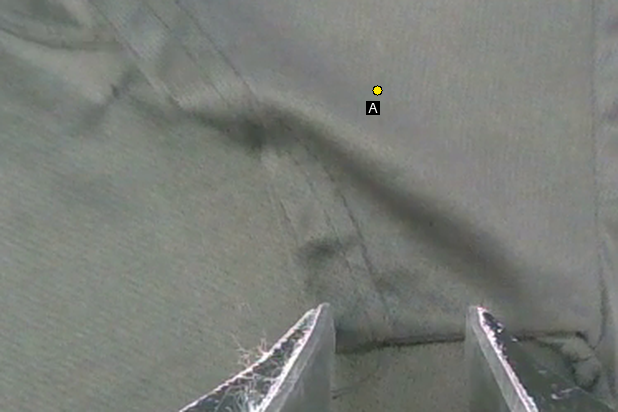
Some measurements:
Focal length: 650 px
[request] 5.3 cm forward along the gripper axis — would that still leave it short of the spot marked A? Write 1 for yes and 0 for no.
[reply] 1
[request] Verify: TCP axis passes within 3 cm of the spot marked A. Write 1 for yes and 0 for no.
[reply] 1
